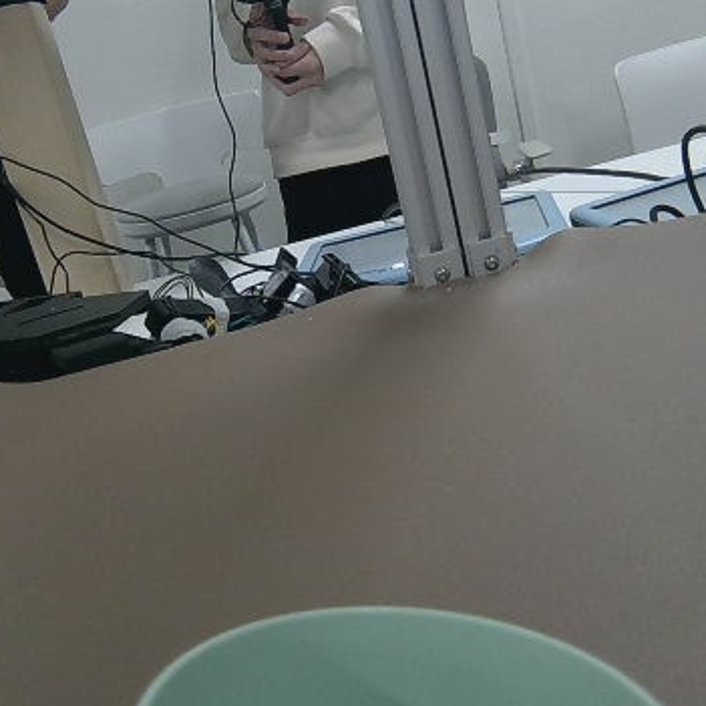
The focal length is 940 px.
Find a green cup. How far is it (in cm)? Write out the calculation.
Position in the image: (334, 690)
Edges: (149, 689), (640, 689)
Span in pixels = 640 − 149 = 491 px
Real span ≈ 10.2 cm
Depth = focal length × real span ÷ span in pixels = 940 × 10.2 ÷ 491 = 19.5 cm
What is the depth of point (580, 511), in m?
0.335
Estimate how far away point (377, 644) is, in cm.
20.4
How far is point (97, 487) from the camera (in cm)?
45.2
